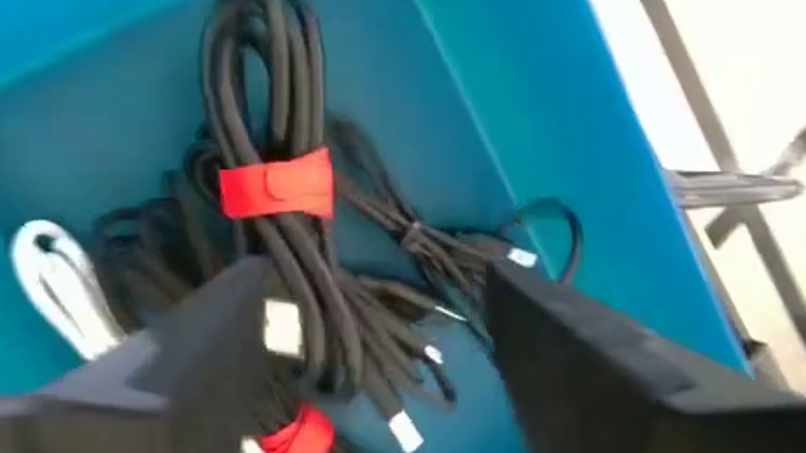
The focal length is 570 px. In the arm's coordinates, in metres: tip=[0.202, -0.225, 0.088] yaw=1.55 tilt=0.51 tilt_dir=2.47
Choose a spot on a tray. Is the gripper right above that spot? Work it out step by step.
Tray: pixel (507, 4)
Going straight down, the gripper lands at: (320, 257)
Offset right in the image ≈ 0.071 m
Offset up in the image ≈ 0.082 m
Image right, in the arm's axes = (cos(yaw), sin(yaw)) = (cos(1.55), sin(1.55)) = (0.021, 1.000)
Image up, in the arm's axes = (-sin(yaw), cos(yaw)) = (-1.000, 0.021)
Move = offset right × image right + offset up × image up = 0.071 × (0.021, 1.000) + 0.082 × (-1.000, 0.021) = (-0.081, 0.073) m
Goal = tip + move = (0.202, -0.225) + (-0.081, 0.073) = (0.121, -0.152) m
Length of the move = √((-0.081)² + 0.073²) = 0.109 m
Lined up (within 0.02 m)? 0.109 ≥ 0.02, so no
